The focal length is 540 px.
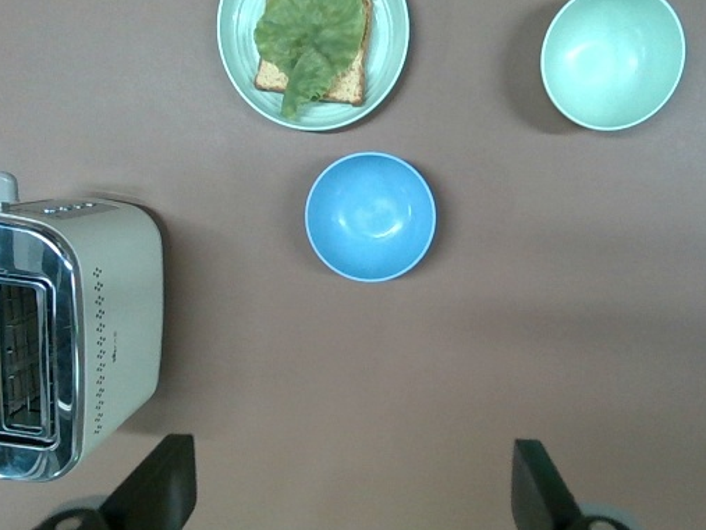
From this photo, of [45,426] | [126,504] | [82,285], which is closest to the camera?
[126,504]

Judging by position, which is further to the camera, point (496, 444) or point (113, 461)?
point (113, 461)

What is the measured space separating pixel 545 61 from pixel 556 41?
3.0 centimetres

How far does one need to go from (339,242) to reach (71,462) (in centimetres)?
33.6

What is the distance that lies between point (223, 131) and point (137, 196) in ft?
0.425

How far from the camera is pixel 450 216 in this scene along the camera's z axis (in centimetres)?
60.1

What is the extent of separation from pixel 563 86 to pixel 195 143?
1.326ft

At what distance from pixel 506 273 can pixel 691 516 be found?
0.387m

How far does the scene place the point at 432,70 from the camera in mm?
572

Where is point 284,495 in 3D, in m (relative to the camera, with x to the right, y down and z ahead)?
(-0.087, 0.297, 0.697)

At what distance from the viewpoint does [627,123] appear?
512 millimetres

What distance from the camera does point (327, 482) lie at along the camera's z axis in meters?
0.685

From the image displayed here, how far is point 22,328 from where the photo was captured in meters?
0.510

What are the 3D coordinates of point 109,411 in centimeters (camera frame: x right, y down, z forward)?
(-24.3, 14.6, 55.4)

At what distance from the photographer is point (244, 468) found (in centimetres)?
69.6

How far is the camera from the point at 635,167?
1.846 ft

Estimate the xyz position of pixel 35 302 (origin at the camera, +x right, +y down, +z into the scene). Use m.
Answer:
(-0.288, 0.034, 0.507)

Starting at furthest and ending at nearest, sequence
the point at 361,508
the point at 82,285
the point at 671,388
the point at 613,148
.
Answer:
the point at 361,508, the point at 671,388, the point at 613,148, the point at 82,285

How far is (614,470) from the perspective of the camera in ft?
2.078

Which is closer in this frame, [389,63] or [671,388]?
[389,63]

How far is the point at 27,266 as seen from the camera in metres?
0.476

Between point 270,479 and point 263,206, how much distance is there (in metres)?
0.348

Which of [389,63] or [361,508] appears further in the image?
[361,508]
